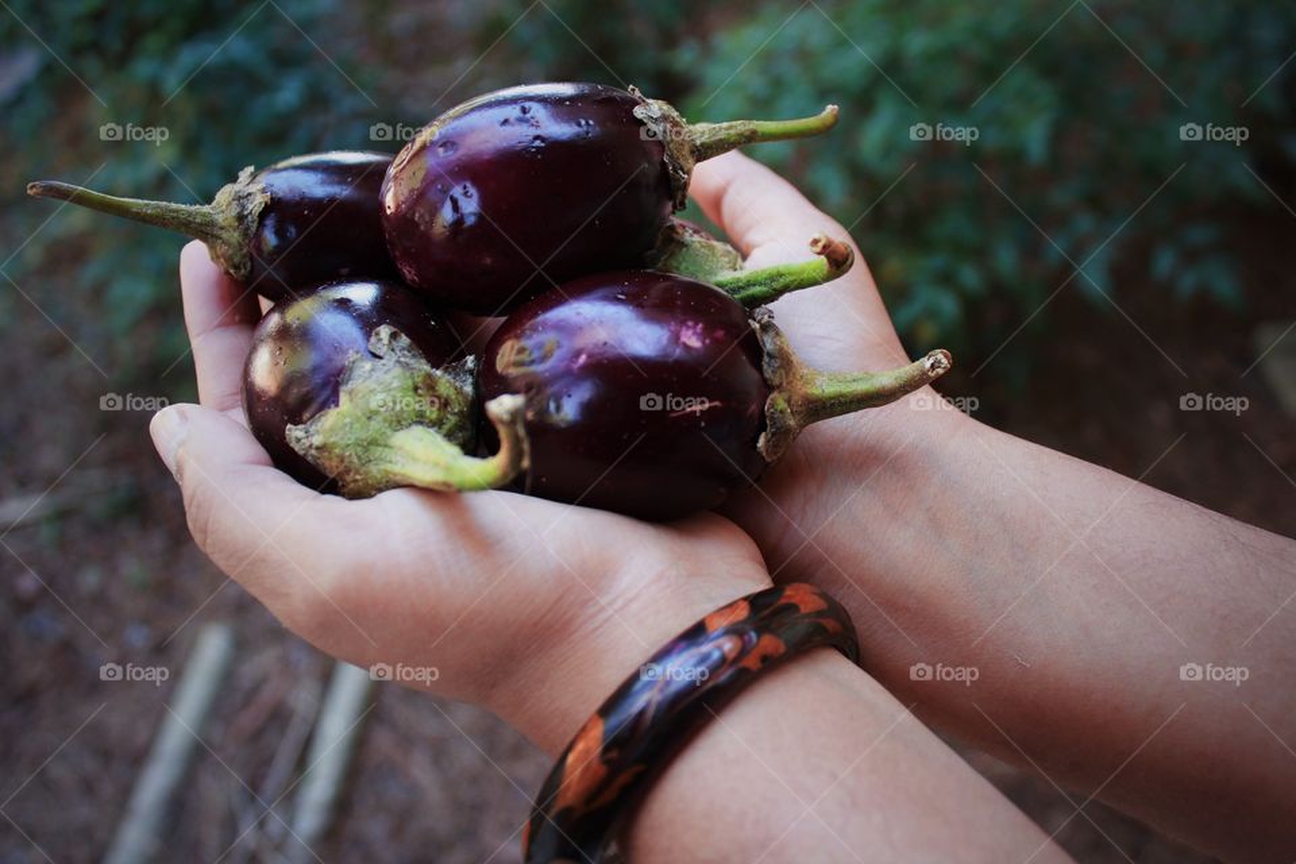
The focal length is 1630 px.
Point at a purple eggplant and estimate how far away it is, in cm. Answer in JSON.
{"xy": [664, 392], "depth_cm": 34.6}
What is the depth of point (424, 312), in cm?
38.3
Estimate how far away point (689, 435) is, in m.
0.347
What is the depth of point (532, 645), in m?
0.340
